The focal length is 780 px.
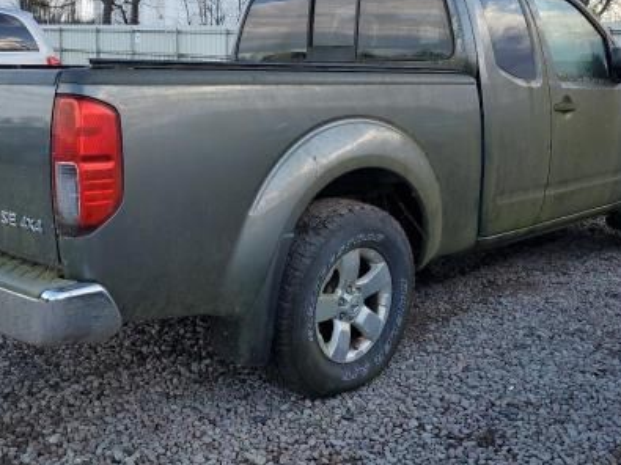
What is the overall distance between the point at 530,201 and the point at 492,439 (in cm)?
167

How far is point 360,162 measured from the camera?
126 inches

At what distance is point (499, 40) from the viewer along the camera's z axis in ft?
13.3

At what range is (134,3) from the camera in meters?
28.3

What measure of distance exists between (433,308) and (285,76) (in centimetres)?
200

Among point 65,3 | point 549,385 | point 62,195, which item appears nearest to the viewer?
point 62,195

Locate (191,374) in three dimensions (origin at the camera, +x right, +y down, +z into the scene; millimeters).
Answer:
(-544, 646, 3540)

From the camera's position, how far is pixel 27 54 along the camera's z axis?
9523 millimetres

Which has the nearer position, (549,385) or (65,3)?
(549,385)

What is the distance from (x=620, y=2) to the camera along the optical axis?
25.2 meters

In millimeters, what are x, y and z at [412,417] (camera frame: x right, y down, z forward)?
(413, 747, 3181)

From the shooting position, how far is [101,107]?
239cm

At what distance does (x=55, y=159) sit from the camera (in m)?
2.43

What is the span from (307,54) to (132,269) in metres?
2.32

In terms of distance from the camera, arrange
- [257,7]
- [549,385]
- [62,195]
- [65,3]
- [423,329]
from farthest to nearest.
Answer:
1. [65,3]
2. [257,7]
3. [423,329]
4. [549,385]
5. [62,195]

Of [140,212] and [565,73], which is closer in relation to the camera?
[140,212]

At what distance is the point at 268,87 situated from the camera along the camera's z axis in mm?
2845

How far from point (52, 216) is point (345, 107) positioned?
1265mm

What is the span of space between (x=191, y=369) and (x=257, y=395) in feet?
1.33

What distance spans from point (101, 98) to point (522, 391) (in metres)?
2.17

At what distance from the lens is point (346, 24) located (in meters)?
4.31

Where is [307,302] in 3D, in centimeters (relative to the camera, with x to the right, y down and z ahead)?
(-1, 27, 302)
